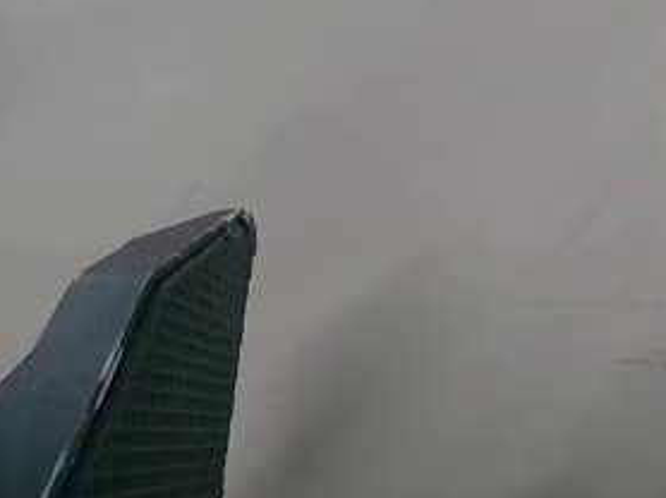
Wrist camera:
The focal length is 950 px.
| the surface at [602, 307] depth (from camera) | 13.4 cm |
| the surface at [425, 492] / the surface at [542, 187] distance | 5.4 cm |
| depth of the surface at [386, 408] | 12.9 cm |
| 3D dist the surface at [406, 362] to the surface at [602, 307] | 2.9 cm |
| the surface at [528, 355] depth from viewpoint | 13.1 cm |
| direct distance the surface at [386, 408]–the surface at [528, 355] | 2.1 cm |
